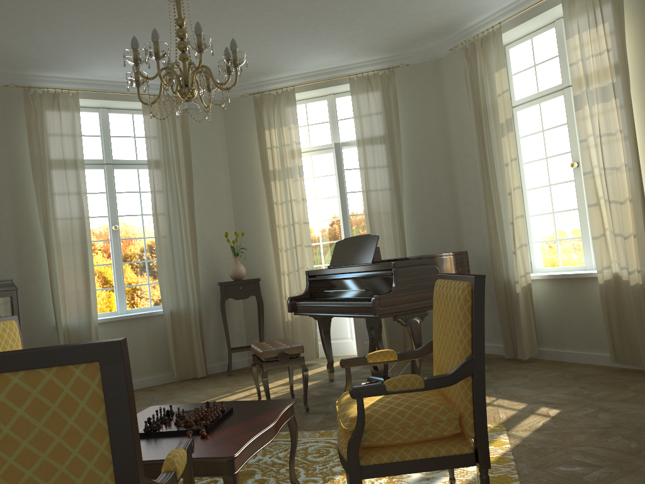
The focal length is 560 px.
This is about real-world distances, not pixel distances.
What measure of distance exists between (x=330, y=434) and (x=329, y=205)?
384 cm

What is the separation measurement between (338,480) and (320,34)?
446 cm

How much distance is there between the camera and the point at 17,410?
1.20 m

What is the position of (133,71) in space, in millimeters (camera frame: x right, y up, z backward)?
(-1046, 945, -3098)

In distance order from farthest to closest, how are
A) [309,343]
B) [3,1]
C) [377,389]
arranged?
1. [309,343]
2. [3,1]
3. [377,389]

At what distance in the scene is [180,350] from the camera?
6.66 metres

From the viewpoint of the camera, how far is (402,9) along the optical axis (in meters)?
5.48

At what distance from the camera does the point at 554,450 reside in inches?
126

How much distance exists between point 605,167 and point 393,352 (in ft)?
10.1

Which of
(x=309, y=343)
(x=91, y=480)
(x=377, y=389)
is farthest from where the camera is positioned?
(x=309, y=343)

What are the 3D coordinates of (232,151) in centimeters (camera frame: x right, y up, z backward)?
(-118, 118, -730)

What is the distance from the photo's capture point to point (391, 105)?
21.7ft

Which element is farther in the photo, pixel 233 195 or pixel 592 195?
pixel 233 195

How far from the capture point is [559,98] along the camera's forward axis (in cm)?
570

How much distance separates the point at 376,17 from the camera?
5.60 metres

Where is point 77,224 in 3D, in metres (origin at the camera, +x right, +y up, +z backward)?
(-2.68, 0.19, -6.11)

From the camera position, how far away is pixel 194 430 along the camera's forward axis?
256cm

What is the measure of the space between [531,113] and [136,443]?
5745 millimetres

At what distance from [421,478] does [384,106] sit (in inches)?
185

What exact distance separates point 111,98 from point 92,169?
881 millimetres

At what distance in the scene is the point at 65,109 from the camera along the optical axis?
619 cm

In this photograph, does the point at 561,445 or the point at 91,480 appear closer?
the point at 91,480

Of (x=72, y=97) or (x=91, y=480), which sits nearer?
(x=91, y=480)
